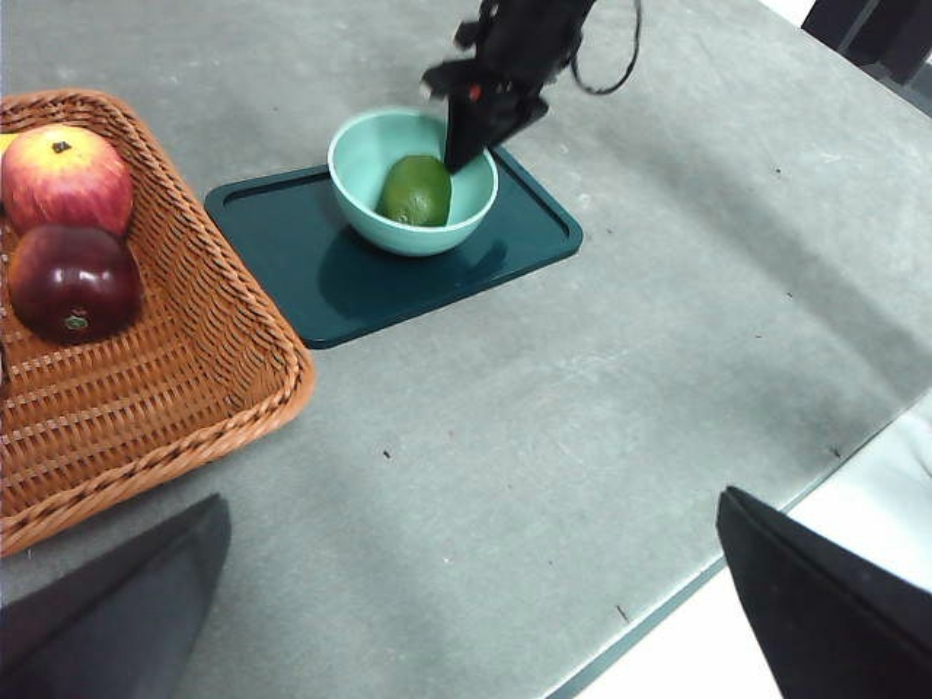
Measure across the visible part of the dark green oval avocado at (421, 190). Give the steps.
True span: about 4.8 cm
Edges: (385, 181), (450, 198)
Apparent span = sqrt((450 - 385)^2 + (198 - 181)^2) = 67 px
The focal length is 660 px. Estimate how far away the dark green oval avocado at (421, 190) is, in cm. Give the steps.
Distance from the camera = focal length * true span / apparent span = 660 * 4.8 / 67 = 47.3 cm
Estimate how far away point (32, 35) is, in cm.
56.4
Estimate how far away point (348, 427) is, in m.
0.398
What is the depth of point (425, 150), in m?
0.501
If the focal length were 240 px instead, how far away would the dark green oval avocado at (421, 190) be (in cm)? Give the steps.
Distance from the camera = focal length * true span / apparent span = 240 * 4.8 / 67 = 17.2 cm
